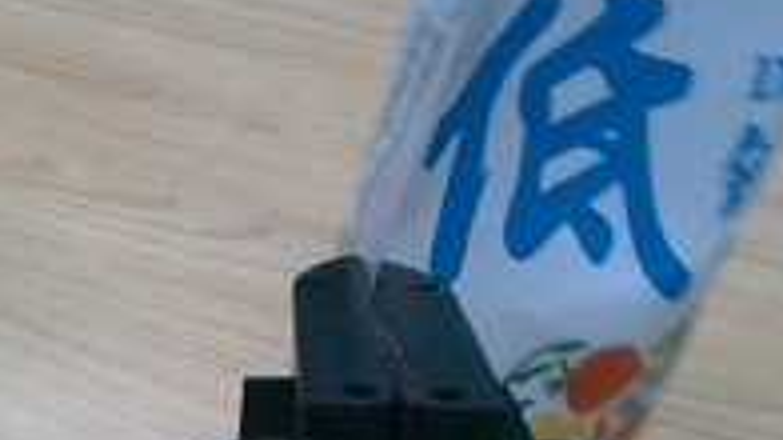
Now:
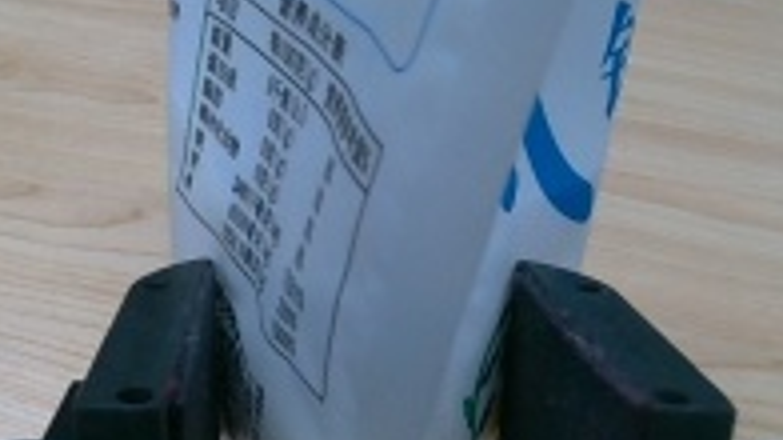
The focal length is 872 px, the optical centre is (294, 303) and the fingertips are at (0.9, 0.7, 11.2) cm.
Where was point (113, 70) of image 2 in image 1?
[242, 100]
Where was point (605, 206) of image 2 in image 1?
[714, 265]
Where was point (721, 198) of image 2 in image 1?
out of view
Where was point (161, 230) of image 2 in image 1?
[286, 246]
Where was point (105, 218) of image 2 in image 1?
[232, 231]
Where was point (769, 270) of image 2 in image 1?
out of view
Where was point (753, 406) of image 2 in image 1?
out of view
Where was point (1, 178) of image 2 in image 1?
[141, 189]
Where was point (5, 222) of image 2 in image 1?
[145, 228]
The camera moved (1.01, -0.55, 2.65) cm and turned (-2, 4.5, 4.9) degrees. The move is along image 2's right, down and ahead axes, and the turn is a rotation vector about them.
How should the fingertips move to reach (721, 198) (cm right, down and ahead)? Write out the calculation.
Same point in image 1: out of view, so can't triangulate
Depth ≈ 26.0 cm
Right of the camera = (x − centre x) × depth / focal length = (721 − 294) × 26.0 / 872 = 12.7 cm
Down from the camera = (y − centre y) × depth / focal length = (198 − 303) × 26.0 / 872 = -3.1 cm
Offset = (right, down, depth) − fingertips = (12.7, -3.1, 26.0) − (0.9, 0.7, 11.2) = (11.8, -3.8, 14.8) cm
Is that point where the fingertips would close? no
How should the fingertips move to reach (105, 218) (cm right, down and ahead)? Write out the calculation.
Same point in image 1: (232, 231)
Lens distortion: small
With the camera's turn undone = (232, 231) rotated by (2, -4.5, -4.9) degrees = (155, 208)
Parallax in x = 155 − 105 = 50 px
Pixels from centre = 155 − 294 = -139 px
Depth = (focal length × move right − pixels from centre × move ahead) / parallax = (872 × 1.01 − (-139) × 2.65) / 50 = (880.72 − (-368.35)) / 50 = 1249.07 / 50 = 25.0 cm
Right of the camera = (x − centre x) × depth / focal length = (105 − 294) × 25.0 / 872 = -5.4 cm
Down from the camera = (y − centre y) × depth / focal length = (218 − 303) × 25.0 / 872 = -2.4 cm
Offset = (right, down, depth) − fingertips = (-5.4, -2.4, 25.0) − (0.9, 0.7, 11.2) = (-6.3, -3.1, 13.8) cm
Is that point where the fingertips would close? no
